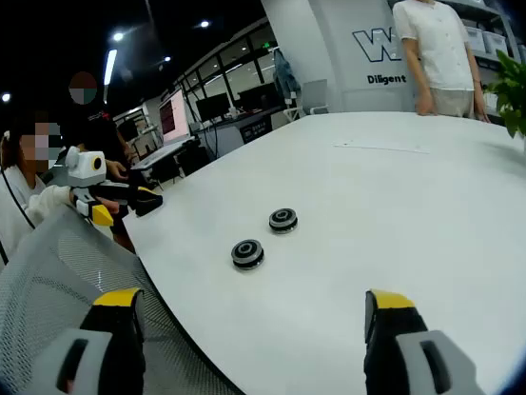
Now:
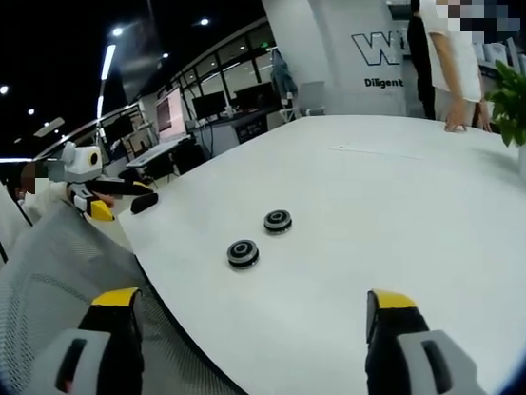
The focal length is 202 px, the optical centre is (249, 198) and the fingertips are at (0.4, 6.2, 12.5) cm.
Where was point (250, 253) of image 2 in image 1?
[255, 253]
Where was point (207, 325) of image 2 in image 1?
[210, 328]
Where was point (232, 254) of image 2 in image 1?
[236, 254]
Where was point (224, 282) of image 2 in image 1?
[227, 283]
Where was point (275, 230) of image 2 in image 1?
[280, 229]
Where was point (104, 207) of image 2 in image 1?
[105, 212]
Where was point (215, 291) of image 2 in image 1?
[219, 293]
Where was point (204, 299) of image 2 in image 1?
[207, 301]
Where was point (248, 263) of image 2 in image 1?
[252, 264]
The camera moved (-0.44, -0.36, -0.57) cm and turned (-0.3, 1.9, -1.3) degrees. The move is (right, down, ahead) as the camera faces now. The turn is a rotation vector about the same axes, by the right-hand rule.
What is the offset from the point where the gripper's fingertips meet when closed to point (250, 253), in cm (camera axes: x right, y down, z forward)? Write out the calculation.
In image 1: (255, 253)
Lens distortion: small
Corrected for the turn = (255, 253) rotated by (0.3, -1.9, 1.3) degrees = (247, 252)
Parallax in x = 247 - 250 = -3 px, too small to triangulate
Depth ≈ 25.6 cm
Right of the camera ≈ 0.2 cm
Down from the camera ≈ 7.2 cm
Offset = (right, down, depth) - fingertips = (0.2, 7.2, 25.6) - (0.4, 6.2, 12.5) = (-0.2, 1.0, 13.1) cm
If I closed now, would that point be between the fingertips? no
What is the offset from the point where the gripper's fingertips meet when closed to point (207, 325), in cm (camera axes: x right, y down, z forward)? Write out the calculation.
In image 1: (210, 328)
Lens distortion: too large to triangulate
Depth ≈ 19.2 cm
Right of the camera ≈ -4.7 cm
Down from the camera ≈ 14.3 cm
Offset = (right, down, depth) - fingertips = (-4.7, 14.3, 19.2) - (0.4, 6.2, 12.5) = (-5.1, 8.1, 6.7) cm
If I closed now, would that point be between the fingertips? no
